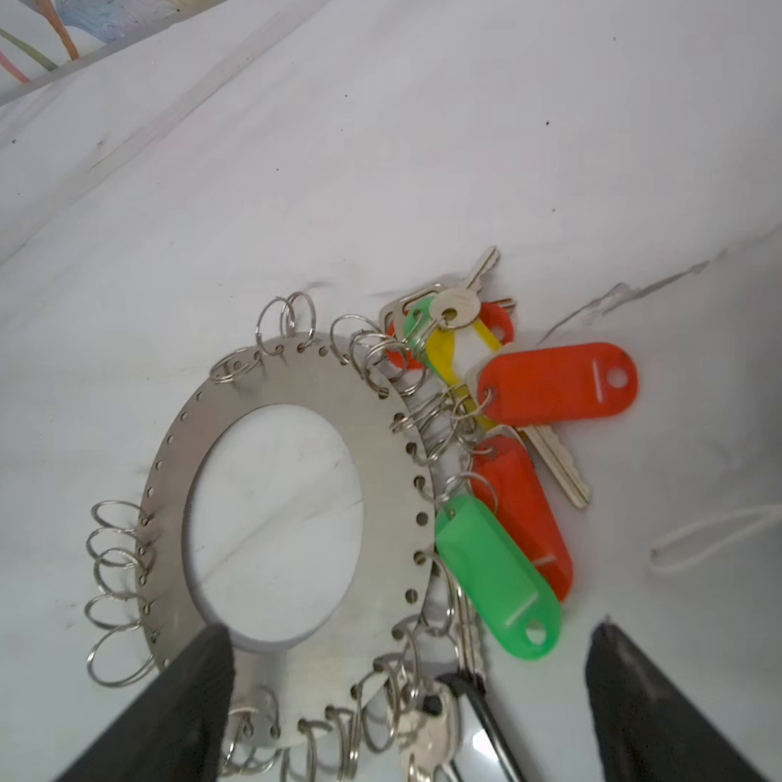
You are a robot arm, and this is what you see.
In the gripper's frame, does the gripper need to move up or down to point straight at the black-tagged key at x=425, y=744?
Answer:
down
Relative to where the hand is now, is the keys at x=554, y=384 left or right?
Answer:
right
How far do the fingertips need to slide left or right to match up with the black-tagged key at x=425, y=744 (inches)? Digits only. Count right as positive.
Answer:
0.3
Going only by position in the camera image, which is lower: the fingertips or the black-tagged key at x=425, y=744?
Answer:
The black-tagged key at x=425, y=744.
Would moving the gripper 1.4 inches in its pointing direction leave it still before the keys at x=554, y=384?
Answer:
Yes.
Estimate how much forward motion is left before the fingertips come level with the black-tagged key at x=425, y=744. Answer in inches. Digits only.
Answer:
0.9
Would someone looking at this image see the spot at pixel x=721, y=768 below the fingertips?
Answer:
Yes.
